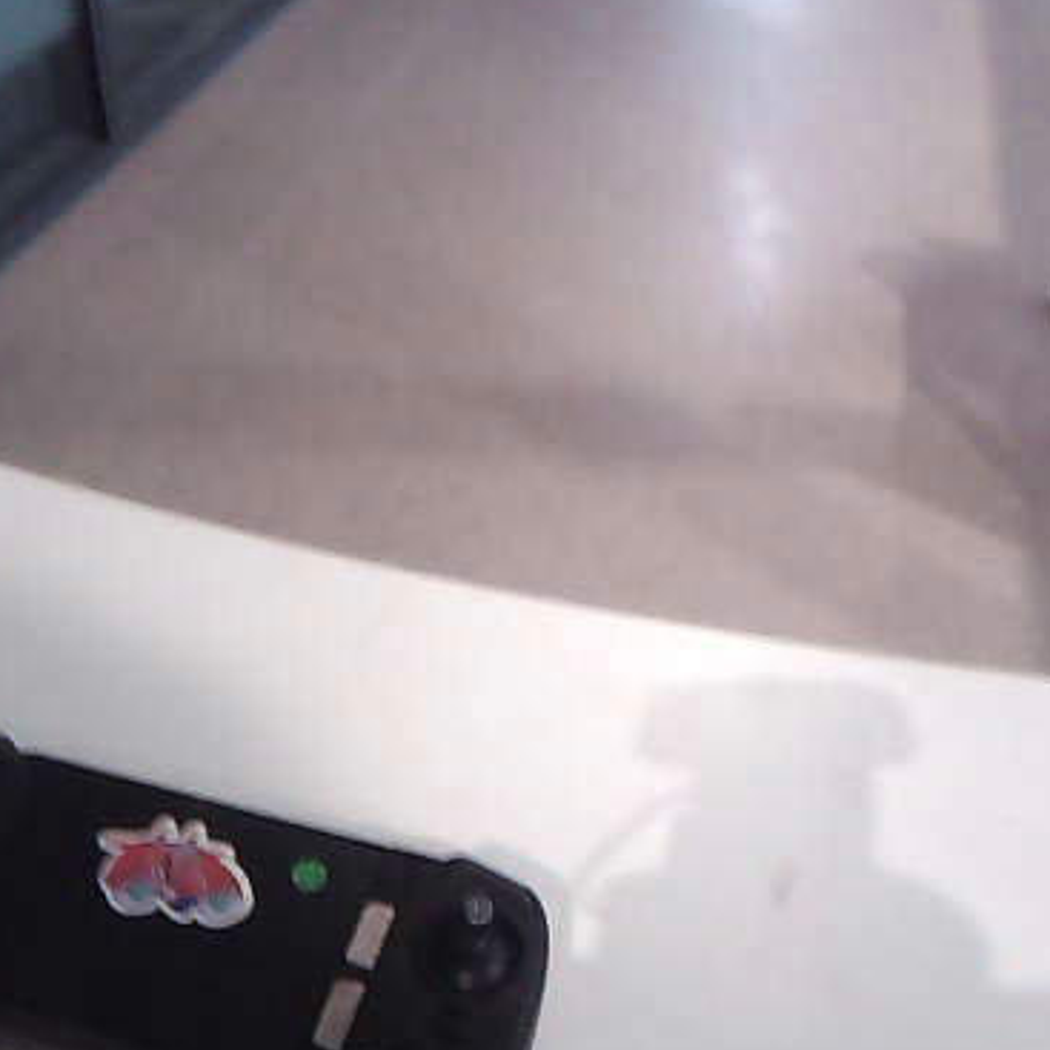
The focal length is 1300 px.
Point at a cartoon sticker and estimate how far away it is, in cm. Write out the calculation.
Location: (170, 868)
Endpoints: (103, 858), (247, 881)
Size in pixels = sqrt((247 - 103)^2 + (881 - 858)^2) = 146 px
Real size ≈ 4.4 cm
Depth = focal length * real size / size in pixels = 1300 * 4.4 / 146 = 39.2 cm
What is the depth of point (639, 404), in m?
1.821
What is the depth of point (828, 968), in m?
0.408
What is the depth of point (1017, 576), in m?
1.594
